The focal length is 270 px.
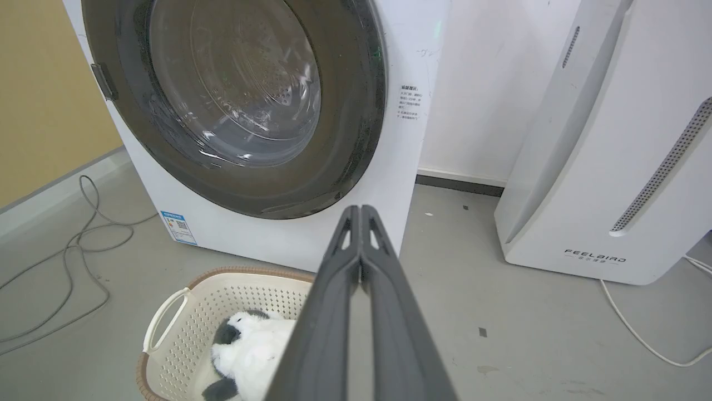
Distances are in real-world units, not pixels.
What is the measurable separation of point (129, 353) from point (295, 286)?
1.228ft

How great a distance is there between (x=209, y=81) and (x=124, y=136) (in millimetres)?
250

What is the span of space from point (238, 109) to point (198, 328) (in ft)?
1.386

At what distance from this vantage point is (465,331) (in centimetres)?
60.9

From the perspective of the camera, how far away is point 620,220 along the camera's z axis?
0.571 meters

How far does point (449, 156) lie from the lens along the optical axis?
3.118 ft

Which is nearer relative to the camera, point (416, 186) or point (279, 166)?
point (279, 166)

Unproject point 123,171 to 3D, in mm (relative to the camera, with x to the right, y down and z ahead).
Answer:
(-947, -108, 1091)

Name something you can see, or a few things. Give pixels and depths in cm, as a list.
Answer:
- door (344,111): 37.2 cm

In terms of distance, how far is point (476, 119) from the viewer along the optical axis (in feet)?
2.804

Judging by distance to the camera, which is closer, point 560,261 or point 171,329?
point 171,329

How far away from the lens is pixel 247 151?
53.6cm

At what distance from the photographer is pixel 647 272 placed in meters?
0.640

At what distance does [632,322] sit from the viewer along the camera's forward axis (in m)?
0.619

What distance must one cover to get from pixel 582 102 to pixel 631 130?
0.093m

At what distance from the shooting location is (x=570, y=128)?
0.530m

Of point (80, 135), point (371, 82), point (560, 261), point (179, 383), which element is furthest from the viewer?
point (80, 135)

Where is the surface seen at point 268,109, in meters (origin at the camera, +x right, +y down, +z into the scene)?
(-0.154, -0.157, 0.489)
